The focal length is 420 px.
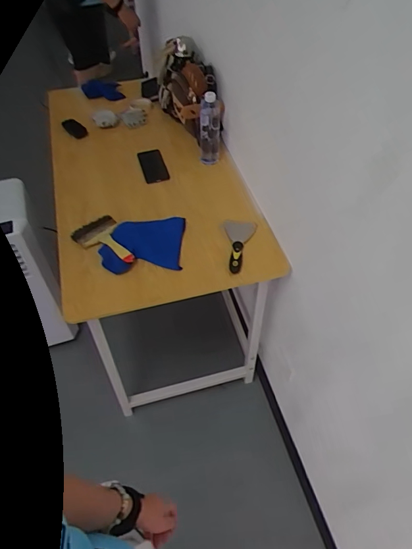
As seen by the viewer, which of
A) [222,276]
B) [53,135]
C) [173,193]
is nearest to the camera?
[222,276]

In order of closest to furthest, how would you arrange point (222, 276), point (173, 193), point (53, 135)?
point (222, 276)
point (173, 193)
point (53, 135)

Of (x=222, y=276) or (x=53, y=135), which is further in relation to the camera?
(x=53, y=135)

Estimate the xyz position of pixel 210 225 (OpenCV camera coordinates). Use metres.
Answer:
(0.012, -0.142, 1.215)

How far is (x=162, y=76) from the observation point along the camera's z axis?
1.433 metres

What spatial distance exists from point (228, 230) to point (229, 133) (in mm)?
379

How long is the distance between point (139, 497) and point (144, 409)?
0.982 m

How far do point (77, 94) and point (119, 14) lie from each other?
17.94 inches

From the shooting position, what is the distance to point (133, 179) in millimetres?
1362

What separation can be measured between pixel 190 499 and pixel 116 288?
0.794 m

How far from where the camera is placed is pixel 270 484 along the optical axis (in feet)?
4.469

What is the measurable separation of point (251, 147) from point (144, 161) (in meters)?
0.361

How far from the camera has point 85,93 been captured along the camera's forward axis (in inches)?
62.93

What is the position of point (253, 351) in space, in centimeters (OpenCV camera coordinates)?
(16.5, 26.8, 146.3)

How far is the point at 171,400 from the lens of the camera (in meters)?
1.591

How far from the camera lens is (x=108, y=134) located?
1.479 m

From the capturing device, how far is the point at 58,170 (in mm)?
1422

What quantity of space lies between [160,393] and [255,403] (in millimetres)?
352

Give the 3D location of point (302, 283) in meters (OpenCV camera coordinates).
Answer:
(0.250, 0.023, 1.085)

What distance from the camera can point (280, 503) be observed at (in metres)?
1.342

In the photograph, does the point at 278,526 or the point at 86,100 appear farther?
the point at 86,100

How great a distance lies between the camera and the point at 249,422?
4.784 ft

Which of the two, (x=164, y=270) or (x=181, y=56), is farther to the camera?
(x=181, y=56)
